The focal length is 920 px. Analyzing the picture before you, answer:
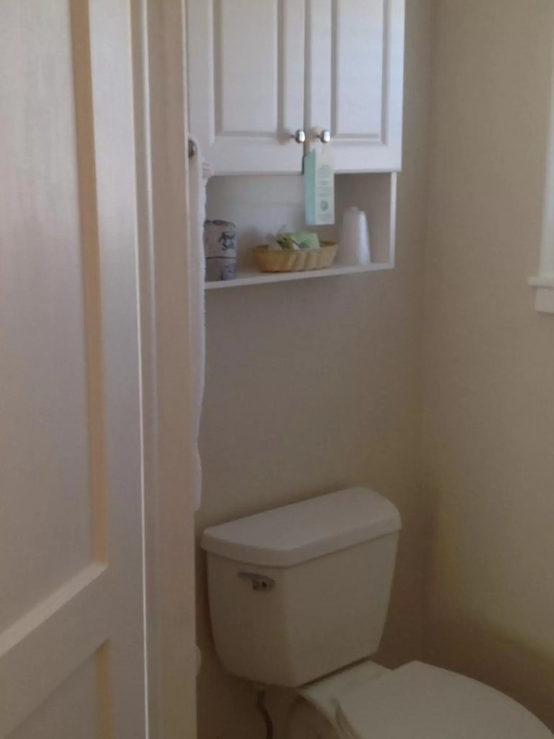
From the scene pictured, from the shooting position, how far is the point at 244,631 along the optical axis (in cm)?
204

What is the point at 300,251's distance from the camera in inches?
76.4

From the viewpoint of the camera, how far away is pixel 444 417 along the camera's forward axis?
2.42 m

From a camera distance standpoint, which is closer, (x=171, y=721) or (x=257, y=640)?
(x=171, y=721)

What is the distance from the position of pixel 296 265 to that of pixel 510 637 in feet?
3.69

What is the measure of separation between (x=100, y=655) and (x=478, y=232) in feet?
4.81

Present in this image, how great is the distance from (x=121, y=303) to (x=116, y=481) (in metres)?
0.23

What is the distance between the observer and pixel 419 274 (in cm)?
239

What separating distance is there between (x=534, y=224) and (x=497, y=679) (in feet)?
3.81

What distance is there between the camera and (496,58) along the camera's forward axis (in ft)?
7.05

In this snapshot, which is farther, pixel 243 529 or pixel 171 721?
pixel 243 529

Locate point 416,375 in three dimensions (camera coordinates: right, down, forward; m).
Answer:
(0.37, 0.01, 2.44)

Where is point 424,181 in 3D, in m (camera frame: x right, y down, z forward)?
(0.38, -0.48, 2.34)

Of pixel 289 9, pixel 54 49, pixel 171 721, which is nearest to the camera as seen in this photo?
pixel 54 49

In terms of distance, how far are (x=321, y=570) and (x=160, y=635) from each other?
671 mm

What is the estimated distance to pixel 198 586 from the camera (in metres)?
2.07

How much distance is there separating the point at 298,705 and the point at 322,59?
1.46m

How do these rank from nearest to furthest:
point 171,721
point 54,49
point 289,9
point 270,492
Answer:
point 54,49 < point 171,721 < point 289,9 < point 270,492

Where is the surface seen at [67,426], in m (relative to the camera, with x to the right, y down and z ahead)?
(-0.24, 0.07, 1.07)

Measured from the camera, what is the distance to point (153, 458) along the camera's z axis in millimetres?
1334

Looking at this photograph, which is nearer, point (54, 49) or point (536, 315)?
point (54, 49)

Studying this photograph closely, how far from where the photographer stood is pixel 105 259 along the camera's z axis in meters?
1.10

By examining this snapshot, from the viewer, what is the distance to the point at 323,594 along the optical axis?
2039mm
